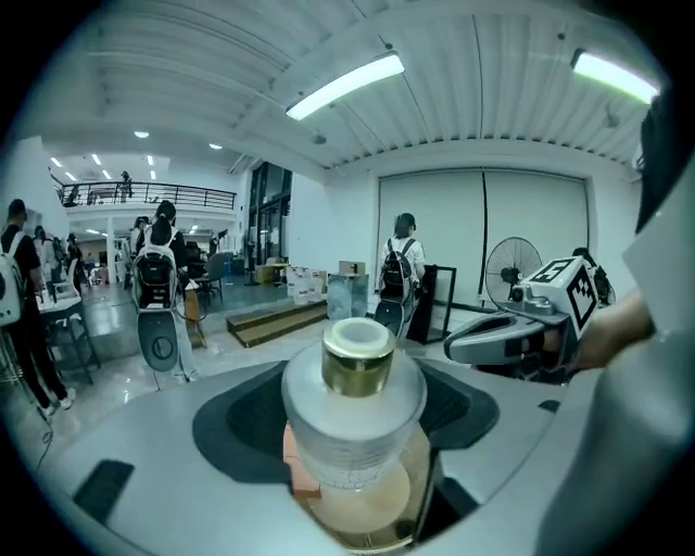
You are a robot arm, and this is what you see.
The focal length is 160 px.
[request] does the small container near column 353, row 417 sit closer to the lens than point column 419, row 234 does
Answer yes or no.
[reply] Yes.
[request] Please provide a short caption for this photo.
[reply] A gripper camera's view of a busy indoor workspace
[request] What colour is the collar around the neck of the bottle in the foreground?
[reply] Gold
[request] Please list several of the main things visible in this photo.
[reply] Bottle, gripper, people, backpacks, fan, boxes, ceiling lights
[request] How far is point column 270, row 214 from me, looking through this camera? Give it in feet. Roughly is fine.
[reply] 17 ft.
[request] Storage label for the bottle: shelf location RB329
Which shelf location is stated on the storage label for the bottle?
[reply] RB329
